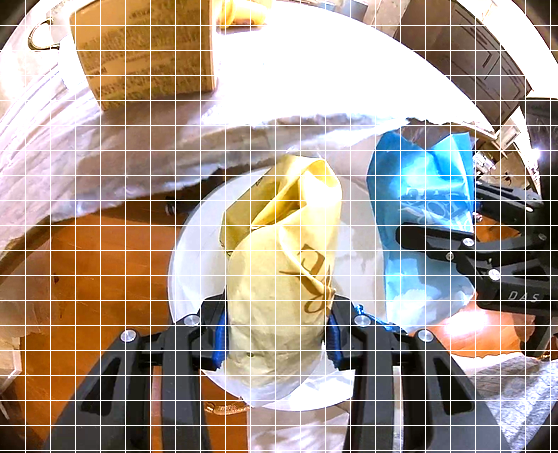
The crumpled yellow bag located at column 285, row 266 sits 3 inches from the camera.
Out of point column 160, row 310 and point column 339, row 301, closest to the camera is point column 339, row 301.
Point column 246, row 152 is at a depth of 3 inches.
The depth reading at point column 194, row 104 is 3 inches.
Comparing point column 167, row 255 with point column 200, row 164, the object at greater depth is point column 167, row 255.
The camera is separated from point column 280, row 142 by 3 inches.
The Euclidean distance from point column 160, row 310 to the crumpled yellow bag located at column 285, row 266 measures 40 inches.
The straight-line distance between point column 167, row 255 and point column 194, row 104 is 41 inches.
